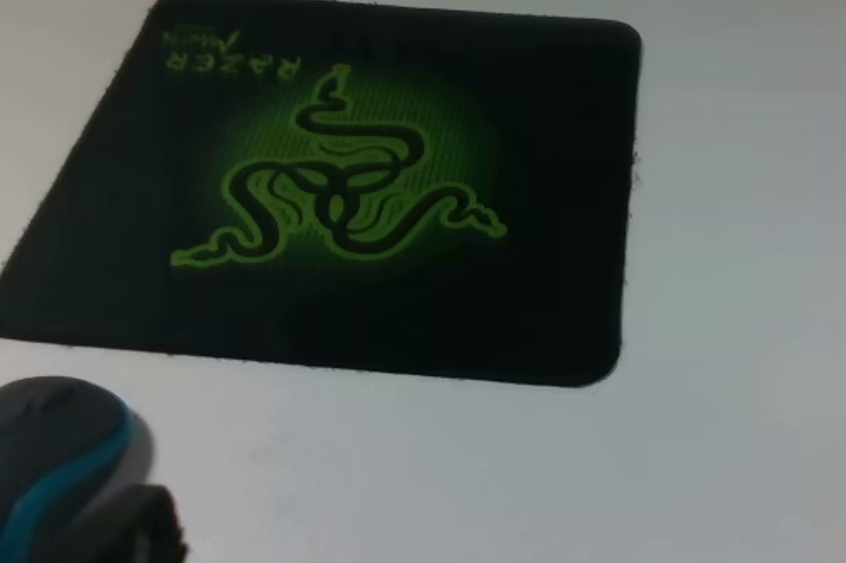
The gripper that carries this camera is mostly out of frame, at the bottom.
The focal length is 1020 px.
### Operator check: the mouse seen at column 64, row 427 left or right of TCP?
For the mouse seen at column 64, row 427, it's left.

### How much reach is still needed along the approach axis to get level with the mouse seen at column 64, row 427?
About 24.0 centimeters.

